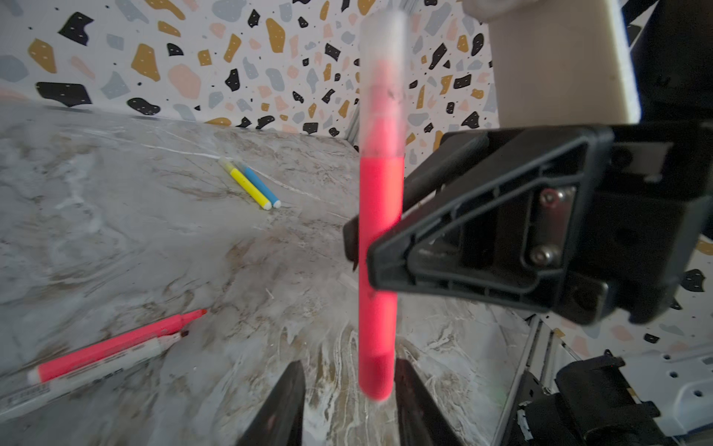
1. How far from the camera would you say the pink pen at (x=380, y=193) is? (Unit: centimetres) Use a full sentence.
The distance between the camera and the pink pen at (x=380, y=193) comes out to 8.3 centimetres.
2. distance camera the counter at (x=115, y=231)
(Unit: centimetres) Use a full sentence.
Relative to the camera, the counter at (x=115, y=231) sits at a depth of 29.7 centimetres.
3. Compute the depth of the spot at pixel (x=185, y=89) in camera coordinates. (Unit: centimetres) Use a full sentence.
The range from the camera to the spot at pixel (x=185, y=89) is 50.4 centimetres.
